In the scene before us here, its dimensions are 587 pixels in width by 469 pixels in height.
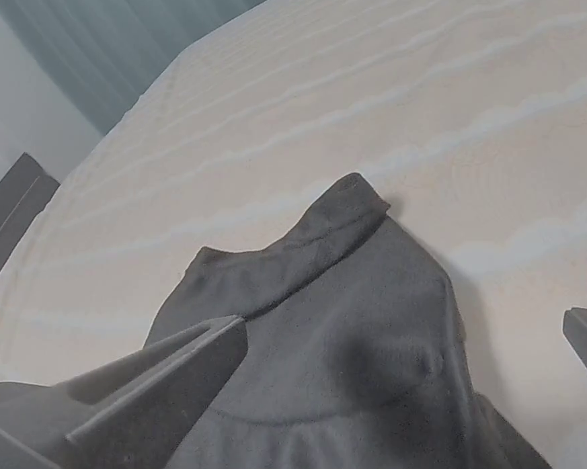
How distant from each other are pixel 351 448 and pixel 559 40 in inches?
9.76

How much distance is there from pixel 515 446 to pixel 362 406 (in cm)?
5.2

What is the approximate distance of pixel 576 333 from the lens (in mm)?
76

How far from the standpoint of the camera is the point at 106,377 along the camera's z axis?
0.070 metres

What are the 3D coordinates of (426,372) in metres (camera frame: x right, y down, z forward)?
(0.042, 0.048, 0.112)

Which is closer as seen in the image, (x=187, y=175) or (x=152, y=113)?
(x=187, y=175)

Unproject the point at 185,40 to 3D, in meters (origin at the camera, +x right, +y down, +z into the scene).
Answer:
(-0.582, -0.912, 1.581)

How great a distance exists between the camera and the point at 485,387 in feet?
0.338

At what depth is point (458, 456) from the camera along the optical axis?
9.2cm

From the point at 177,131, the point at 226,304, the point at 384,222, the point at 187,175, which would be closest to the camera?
the point at 384,222

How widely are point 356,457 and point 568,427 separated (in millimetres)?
68

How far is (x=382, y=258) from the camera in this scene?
0.147m

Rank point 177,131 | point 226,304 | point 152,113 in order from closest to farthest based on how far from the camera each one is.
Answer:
point 226,304
point 177,131
point 152,113

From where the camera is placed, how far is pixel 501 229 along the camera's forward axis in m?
0.126

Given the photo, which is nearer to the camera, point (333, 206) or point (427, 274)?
point (427, 274)

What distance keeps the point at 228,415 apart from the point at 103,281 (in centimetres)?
24.0

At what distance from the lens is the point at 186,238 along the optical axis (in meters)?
0.285

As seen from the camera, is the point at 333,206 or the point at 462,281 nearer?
the point at 462,281

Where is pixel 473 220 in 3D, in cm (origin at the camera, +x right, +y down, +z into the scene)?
(7.6, -0.4, 13.7)

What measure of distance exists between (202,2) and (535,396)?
1.743 m

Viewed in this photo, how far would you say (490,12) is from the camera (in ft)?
0.719

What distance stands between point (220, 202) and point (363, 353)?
0.187 meters

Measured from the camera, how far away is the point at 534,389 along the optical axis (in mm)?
92
